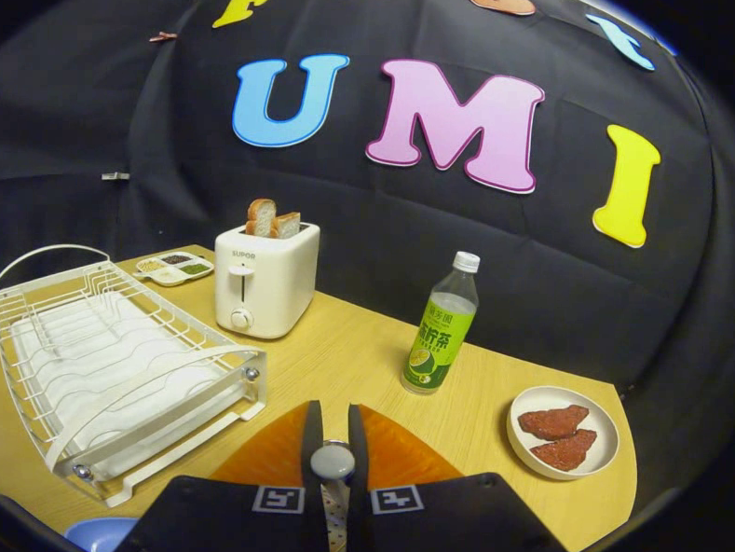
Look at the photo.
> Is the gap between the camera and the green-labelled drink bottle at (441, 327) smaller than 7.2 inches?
Nope
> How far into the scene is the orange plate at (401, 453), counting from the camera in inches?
3.5
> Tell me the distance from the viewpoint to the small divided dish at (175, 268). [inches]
21.9
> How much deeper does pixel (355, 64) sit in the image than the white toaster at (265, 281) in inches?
5.5
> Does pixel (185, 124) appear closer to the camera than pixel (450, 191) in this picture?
Nope
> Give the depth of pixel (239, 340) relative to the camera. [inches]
15.8
